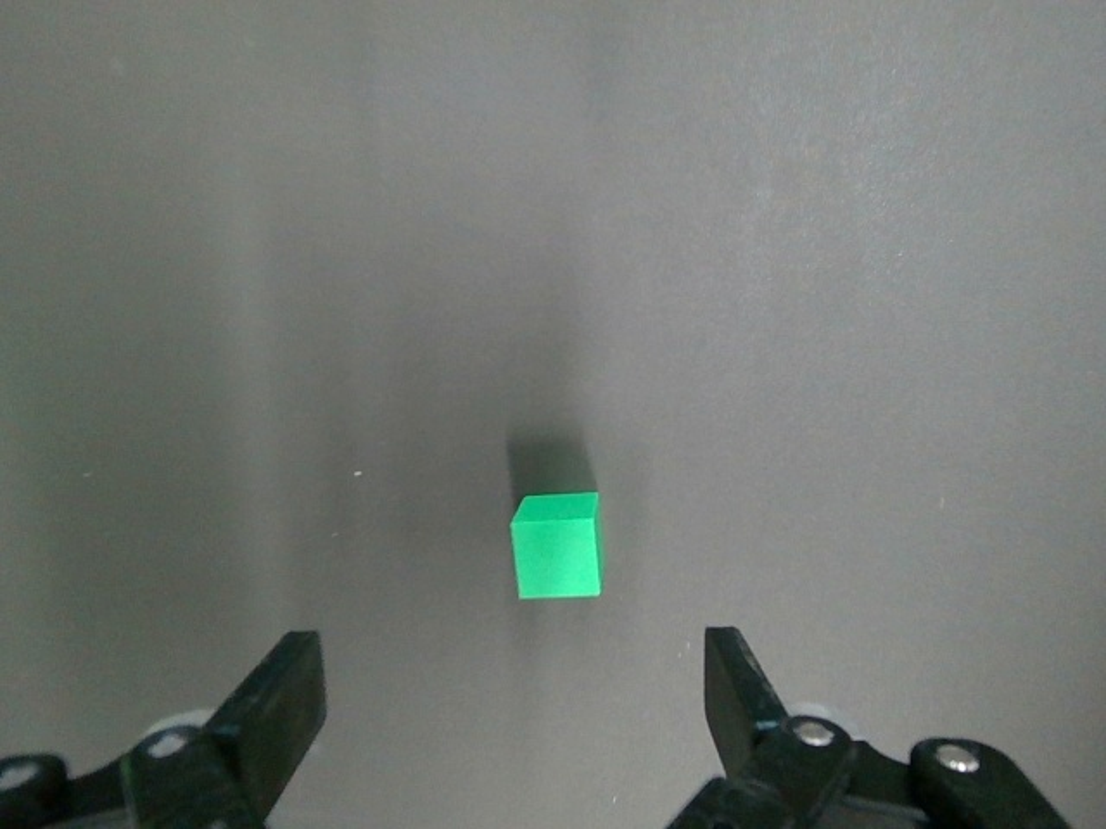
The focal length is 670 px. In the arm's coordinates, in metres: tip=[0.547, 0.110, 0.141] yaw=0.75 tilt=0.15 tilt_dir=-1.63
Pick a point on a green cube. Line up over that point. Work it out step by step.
Green cube: at (555, 527)
Where the gripper would land: (564, 517)
Gap right in the image: about -0.004 m
Gap up in the image: about -0.004 m
Image right, in the arm's axes = (cos(yaw), sin(yaw)) = (cos(0.75), sin(0.75)) = (0.732, 0.682)
Image up, in the arm's axes = (-sin(yaw), cos(yaw)) = (-0.682, 0.732)
Move = gap right * image right + gap up * image up = -0.004 * (0.732, 0.682) + (-0.004) * (-0.682, 0.732) = (0.000, -0.006) m
Target = tip + move = (0.547, 0.110) + (0.000, -0.006) = (0.547, 0.104) m
Distance to move = sqrt(0.000^2 + (-0.006)^2) = 0.006 m
Lined up before moving (within 0.02 m)? 0.006 < 0.02, so yes
